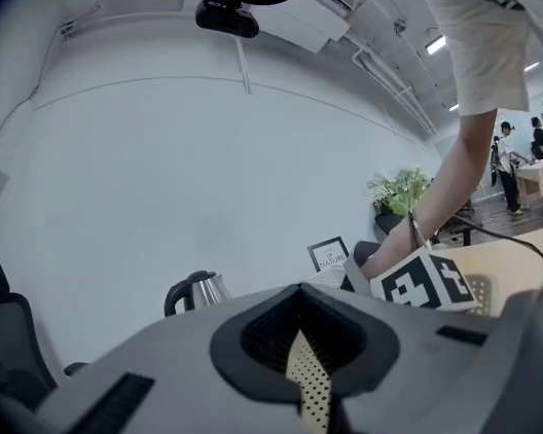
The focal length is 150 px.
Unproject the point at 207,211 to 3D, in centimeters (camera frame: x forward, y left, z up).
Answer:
(63.4, 26.8, 2.2)

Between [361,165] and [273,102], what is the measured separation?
0.85 metres

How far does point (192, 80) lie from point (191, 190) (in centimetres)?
71.3

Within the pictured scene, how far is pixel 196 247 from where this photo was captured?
1.941ft

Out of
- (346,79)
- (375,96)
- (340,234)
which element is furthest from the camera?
(375,96)

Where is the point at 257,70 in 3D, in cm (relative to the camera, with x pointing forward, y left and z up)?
(89.6, 14.1, 109.1)

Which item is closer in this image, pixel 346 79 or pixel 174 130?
pixel 174 130

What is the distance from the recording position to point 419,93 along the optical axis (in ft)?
5.74

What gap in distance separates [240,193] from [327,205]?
0.51m

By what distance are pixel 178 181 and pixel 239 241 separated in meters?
0.36

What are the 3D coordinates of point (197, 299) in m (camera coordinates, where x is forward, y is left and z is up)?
(0.388, 0.204, -0.225)

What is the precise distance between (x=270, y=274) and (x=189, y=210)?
43.6 centimetres

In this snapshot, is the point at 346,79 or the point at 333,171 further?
the point at 346,79

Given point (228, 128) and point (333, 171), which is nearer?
point (228, 128)

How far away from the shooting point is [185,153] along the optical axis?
64.0cm

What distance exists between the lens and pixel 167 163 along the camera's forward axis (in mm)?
603

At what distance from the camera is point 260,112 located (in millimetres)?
831

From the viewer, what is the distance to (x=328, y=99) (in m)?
1.14

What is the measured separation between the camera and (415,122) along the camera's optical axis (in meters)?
1.93

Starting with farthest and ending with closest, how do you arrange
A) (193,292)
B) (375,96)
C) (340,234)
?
(375,96) > (340,234) > (193,292)

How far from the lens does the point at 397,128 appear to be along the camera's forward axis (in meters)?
1.74

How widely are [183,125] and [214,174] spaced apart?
307mm

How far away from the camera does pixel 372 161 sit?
1197mm
